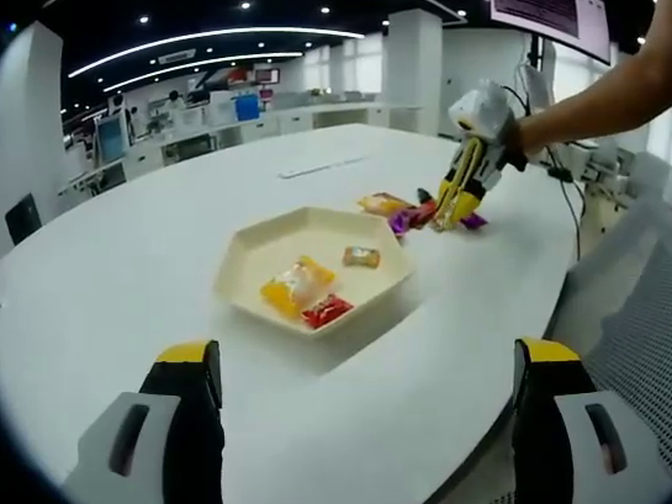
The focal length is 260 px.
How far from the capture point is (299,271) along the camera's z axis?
265mm

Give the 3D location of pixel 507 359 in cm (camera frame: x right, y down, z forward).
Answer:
(15.2, 10.1, 18.4)

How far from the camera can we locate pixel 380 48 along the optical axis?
430.9 cm

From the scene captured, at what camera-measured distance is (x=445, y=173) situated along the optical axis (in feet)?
1.950

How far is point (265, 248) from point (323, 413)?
23.1 cm

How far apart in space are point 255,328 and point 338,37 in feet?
22.819

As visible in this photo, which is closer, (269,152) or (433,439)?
(433,439)

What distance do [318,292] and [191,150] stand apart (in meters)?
3.385

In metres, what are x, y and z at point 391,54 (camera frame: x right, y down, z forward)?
(0.909, -3.496, 3.582)

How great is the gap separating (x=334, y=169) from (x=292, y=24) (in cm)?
564.8

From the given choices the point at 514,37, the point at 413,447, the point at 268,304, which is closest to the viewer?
the point at 413,447

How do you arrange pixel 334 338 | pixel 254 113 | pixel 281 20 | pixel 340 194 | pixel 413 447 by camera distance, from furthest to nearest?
pixel 281 20 > pixel 254 113 > pixel 340 194 > pixel 334 338 > pixel 413 447

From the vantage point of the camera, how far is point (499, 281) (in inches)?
10.60

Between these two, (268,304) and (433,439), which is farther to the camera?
(268,304)

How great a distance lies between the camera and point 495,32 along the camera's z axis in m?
2.710

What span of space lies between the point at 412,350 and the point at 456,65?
542.4cm

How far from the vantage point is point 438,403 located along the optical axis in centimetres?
16.6

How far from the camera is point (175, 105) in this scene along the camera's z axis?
4.158 meters

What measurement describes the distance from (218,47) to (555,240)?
722.2cm

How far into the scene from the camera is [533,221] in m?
0.382

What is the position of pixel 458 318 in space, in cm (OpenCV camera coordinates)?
(12.0, 6.8, 23.4)

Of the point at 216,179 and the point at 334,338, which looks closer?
the point at 334,338

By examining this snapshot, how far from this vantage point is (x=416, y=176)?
577mm
